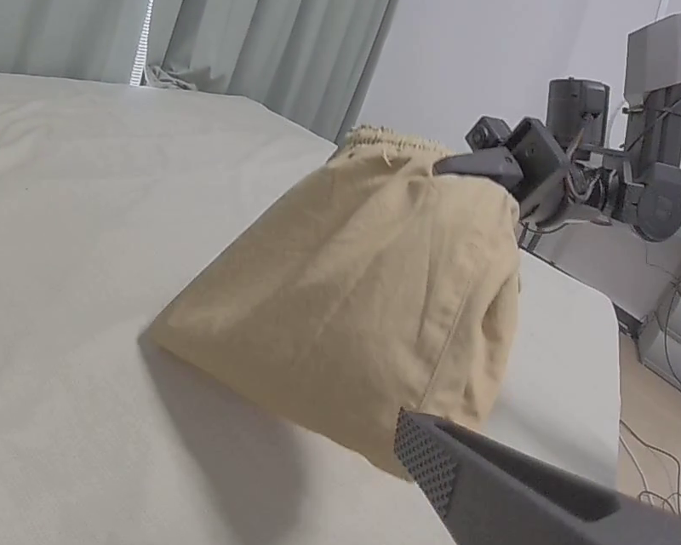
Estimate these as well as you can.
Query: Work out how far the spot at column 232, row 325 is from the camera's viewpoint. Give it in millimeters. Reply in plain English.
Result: Seen from the camera, the spot at column 232, row 325 lies at a depth of 297 mm.
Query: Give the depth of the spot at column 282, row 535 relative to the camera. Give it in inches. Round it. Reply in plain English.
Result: The range from the camera to the spot at column 282, row 535 is 11 in.
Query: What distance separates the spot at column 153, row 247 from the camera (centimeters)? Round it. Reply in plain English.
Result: The distance between the lens and the spot at column 153, row 247 is 49 cm.
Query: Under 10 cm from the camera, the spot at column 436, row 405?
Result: no
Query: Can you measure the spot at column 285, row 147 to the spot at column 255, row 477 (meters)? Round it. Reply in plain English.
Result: Measured in 3D, the distance from the spot at column 285, row 147 to the spot at column 255, row 477 is 0.98 m.
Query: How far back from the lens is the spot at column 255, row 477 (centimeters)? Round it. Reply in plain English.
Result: The z-distance from the camera to the spot at column 255, row 477 is 31 cm.
